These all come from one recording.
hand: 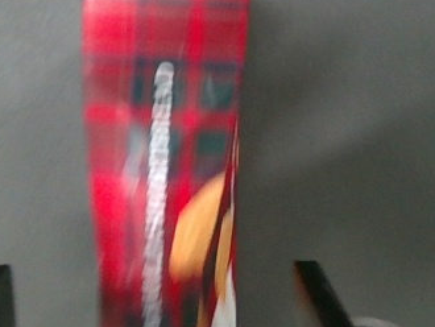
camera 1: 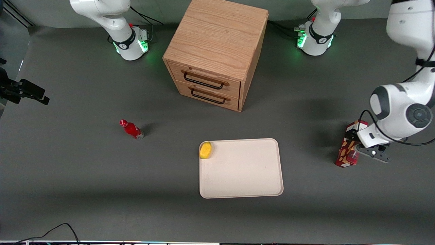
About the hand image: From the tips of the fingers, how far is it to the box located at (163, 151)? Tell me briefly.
Around 4.9 cm to the box located at (163, 151).

